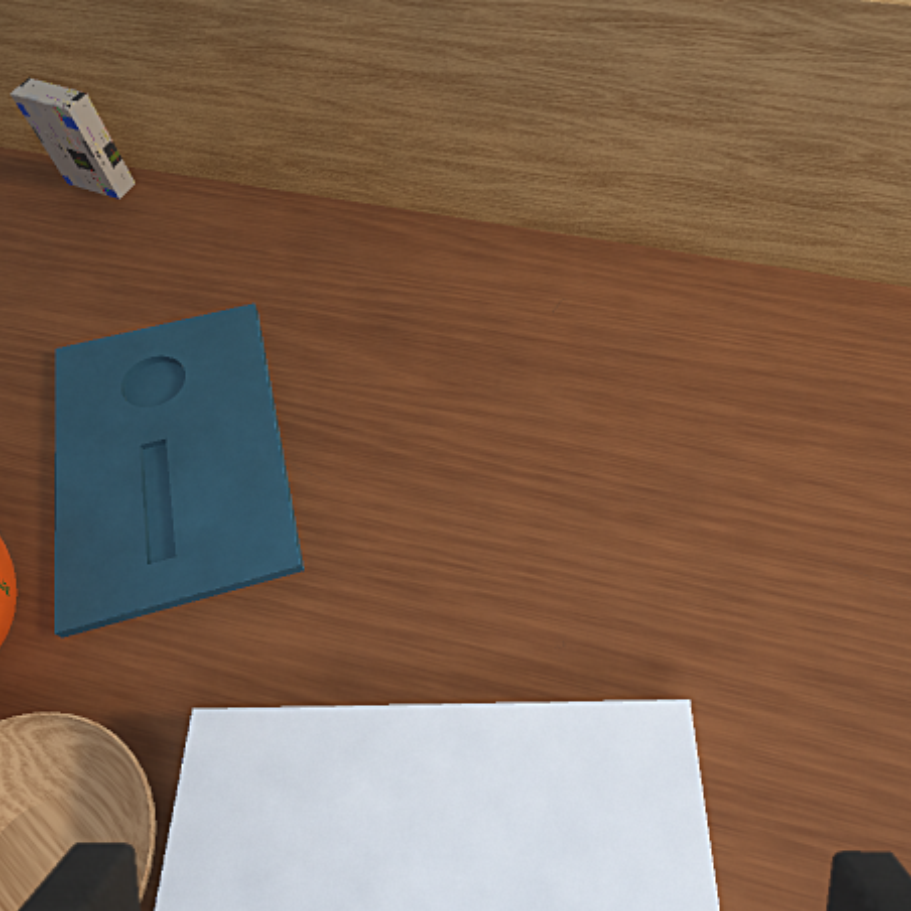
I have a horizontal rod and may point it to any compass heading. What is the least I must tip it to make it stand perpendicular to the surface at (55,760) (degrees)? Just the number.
56
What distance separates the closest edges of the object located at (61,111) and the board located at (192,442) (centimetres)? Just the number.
15.0
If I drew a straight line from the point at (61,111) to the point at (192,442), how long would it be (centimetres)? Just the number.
27.1
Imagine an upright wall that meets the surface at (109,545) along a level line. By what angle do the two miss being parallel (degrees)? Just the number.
90
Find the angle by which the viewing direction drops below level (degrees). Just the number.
58
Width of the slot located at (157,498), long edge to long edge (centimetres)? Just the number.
1.6
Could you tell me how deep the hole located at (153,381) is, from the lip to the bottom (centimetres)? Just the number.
0.6
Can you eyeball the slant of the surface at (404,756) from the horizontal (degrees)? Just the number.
0
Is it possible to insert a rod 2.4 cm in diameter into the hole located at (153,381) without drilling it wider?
Yes
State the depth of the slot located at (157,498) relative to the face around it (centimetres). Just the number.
0.5
